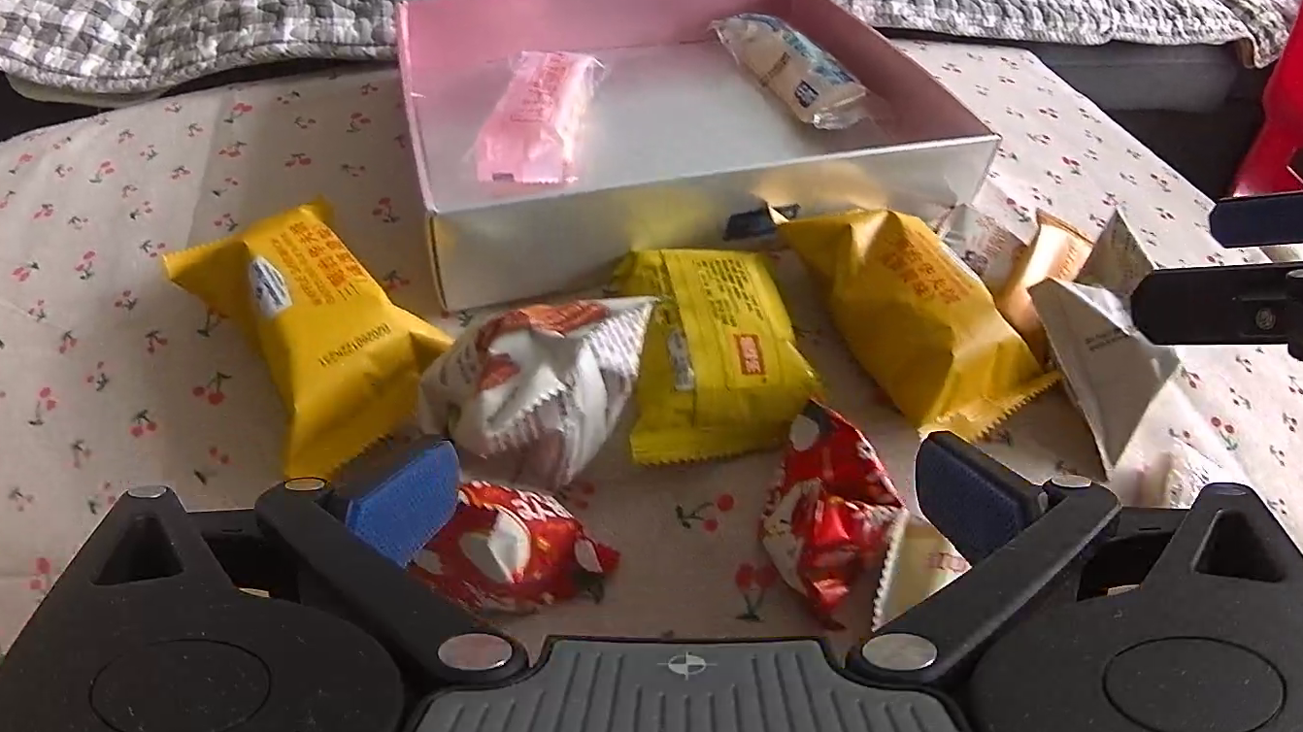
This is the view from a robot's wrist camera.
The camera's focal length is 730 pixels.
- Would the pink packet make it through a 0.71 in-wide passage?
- No.
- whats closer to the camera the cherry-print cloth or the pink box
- The cherry-print cloth.
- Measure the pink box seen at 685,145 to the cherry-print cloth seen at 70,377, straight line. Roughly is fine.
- Around 12 in.
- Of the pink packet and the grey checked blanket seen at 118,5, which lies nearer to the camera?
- The pink packet.
